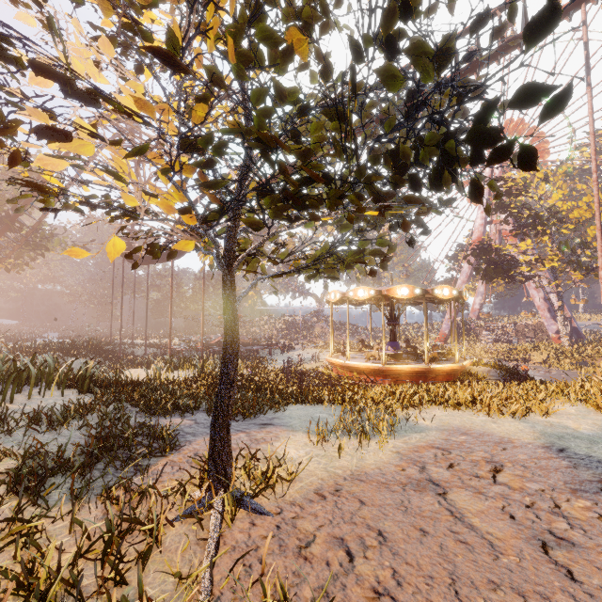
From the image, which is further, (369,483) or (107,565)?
(369,483)

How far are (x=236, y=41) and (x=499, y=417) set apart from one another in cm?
810

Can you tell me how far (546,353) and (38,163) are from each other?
3661 centimetres

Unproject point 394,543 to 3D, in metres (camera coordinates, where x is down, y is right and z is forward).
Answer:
(2.36, 0.91, 2.93)

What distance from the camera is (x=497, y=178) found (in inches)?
1198

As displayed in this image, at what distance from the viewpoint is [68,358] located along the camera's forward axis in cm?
2078

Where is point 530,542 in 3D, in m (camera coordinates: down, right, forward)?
(2.36, 2.24, 2.95)

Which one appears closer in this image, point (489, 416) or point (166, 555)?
point (166, 555)

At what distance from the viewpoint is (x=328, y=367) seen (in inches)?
803

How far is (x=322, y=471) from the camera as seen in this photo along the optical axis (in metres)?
4.33

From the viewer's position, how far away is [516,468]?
14.5ft

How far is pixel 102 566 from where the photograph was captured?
2455 mm

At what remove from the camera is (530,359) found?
1123 inches

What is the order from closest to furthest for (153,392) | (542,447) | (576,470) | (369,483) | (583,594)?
1. (583,594)
2. (369,483)
3. (576,470)
4. (542,447)
5. (153,392)

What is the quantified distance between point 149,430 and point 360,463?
3.78m

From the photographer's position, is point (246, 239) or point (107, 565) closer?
point (107, 565)

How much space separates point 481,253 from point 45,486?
34.4 meters

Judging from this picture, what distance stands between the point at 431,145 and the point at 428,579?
3.43 metres

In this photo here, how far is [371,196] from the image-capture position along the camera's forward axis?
112 inches

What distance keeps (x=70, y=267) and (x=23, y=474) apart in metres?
92.4

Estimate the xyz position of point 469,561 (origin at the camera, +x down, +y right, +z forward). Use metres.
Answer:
(2.35, 1.52, 2.71)

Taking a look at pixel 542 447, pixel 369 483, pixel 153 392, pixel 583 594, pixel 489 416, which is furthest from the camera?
pixel 153 392

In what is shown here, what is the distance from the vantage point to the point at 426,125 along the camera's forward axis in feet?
12.5
